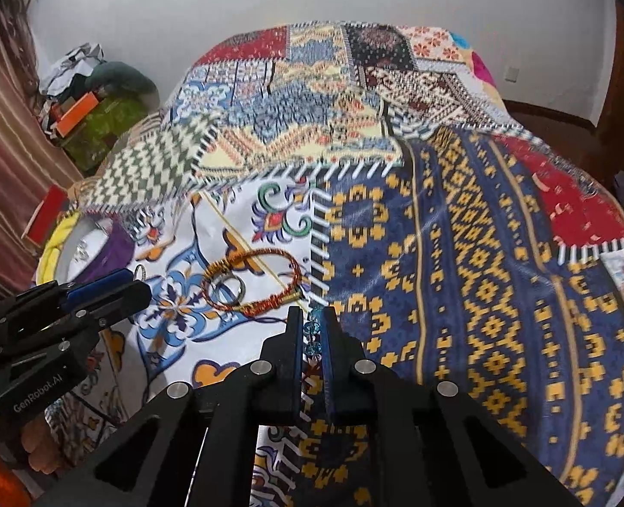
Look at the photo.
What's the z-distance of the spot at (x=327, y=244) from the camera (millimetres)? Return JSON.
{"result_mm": 168}
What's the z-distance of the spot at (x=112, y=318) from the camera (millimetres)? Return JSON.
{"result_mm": 115}
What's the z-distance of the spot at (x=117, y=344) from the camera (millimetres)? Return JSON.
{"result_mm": 156}
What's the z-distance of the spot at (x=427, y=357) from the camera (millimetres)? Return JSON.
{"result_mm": 107}
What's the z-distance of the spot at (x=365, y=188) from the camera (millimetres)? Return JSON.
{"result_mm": 170}
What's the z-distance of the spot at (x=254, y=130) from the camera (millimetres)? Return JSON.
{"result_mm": 231}
